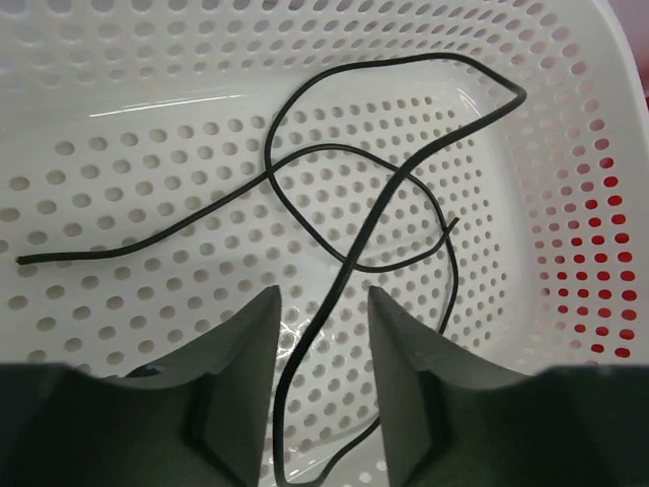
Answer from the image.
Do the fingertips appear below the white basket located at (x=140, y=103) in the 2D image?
yes
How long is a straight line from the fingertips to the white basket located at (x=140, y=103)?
11.2 cm
